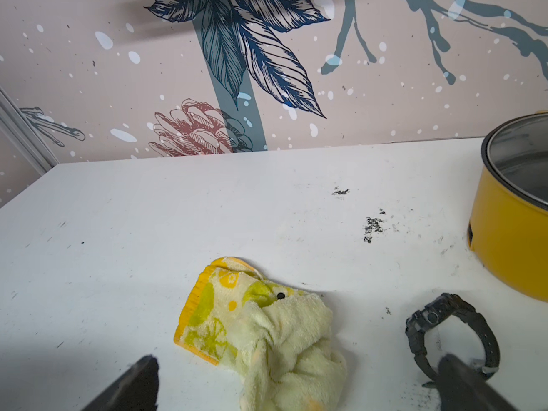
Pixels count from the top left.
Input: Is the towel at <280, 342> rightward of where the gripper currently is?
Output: No.
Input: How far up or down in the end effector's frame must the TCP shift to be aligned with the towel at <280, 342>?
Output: Down 13.0 cm.
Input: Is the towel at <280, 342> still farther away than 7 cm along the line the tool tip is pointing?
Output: Yes.
